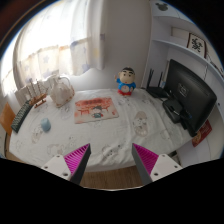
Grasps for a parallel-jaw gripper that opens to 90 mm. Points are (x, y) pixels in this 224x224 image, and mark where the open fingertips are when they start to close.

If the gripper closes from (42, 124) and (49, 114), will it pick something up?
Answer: No

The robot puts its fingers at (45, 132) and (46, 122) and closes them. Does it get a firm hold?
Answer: No

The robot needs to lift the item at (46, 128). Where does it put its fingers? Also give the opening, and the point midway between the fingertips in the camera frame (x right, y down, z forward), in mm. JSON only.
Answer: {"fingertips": [[41, 130], [51, 120]], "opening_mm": 90, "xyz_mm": [-394, 83, 406]}

